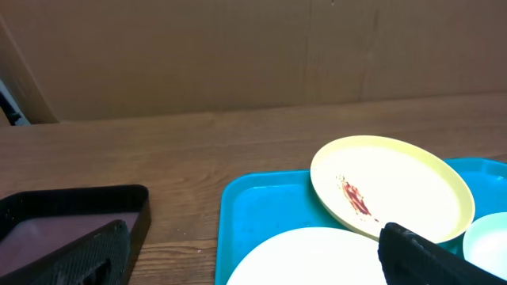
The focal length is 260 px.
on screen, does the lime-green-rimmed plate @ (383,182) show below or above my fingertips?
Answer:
Above
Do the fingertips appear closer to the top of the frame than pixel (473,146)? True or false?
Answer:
False
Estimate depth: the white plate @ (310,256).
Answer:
~263 mm
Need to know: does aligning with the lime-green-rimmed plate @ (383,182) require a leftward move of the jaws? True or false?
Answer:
False
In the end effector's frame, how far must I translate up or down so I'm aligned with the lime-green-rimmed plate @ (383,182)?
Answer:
129 mm down
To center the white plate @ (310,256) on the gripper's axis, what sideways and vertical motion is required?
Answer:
58 mm to the right, 148 mm down
